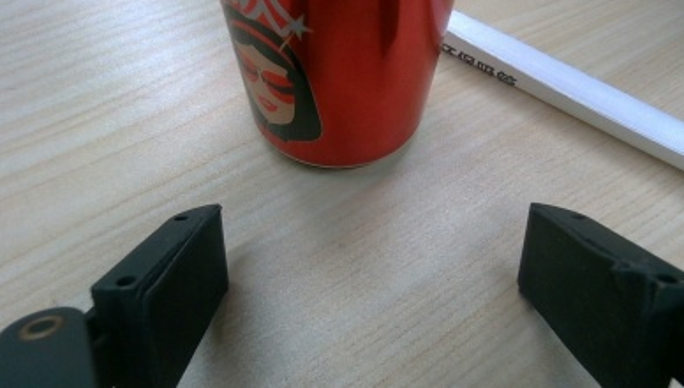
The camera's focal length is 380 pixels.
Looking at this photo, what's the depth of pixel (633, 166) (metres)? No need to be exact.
0.12 metres
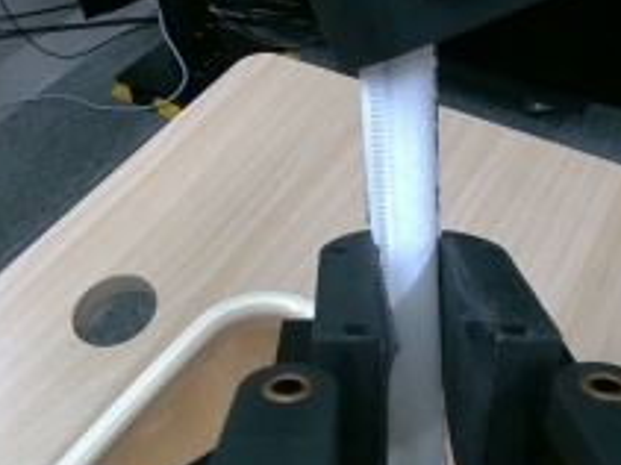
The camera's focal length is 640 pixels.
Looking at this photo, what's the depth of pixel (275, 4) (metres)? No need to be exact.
1.58 metres
